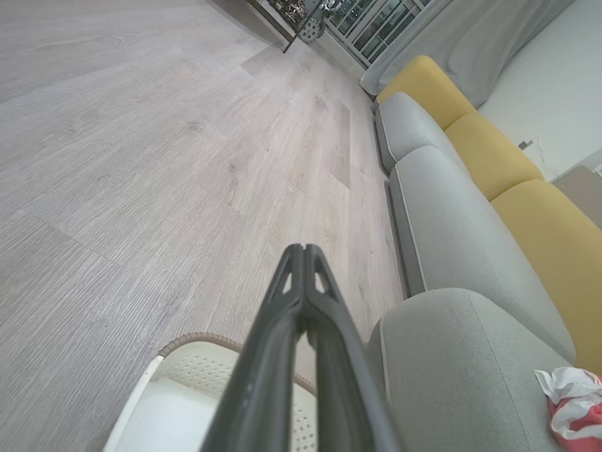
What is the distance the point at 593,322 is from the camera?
105.9cm

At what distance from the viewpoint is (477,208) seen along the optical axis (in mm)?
1235

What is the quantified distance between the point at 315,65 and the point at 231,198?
2.03 metres

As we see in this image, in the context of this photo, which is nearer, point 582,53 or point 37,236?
point 37,236

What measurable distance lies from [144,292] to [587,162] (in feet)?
8.16

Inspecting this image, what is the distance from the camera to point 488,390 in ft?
1.59

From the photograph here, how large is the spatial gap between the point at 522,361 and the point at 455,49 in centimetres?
341.2

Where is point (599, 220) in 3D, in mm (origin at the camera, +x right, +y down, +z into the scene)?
(1571, -29, 1502)

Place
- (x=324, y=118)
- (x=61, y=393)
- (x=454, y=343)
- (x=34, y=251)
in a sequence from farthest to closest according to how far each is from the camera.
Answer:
(x=324, y=118), (x=454, y=343), (x=34, y=251), (x=61, y=393)

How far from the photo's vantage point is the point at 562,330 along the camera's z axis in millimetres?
1013

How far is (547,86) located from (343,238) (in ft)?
8.72

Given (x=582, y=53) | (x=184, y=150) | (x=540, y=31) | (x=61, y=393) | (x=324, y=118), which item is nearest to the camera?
(x=61, y=393)

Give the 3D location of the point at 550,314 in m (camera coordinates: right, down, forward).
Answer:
(0.866, 0.310, 1.014)

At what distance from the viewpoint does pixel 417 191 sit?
1.43 metres

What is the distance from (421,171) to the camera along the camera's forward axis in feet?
4.97

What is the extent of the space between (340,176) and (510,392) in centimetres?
107.7

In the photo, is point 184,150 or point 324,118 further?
point 324,118

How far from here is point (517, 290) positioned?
2.948ft

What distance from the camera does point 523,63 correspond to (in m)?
2.89

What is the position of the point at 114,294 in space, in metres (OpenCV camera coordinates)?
(-0.310, 0.113, 0.514)

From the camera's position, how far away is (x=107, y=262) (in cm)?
53.5

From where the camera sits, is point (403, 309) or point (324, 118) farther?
point (324, 118)

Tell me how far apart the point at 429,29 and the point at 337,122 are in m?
2.06
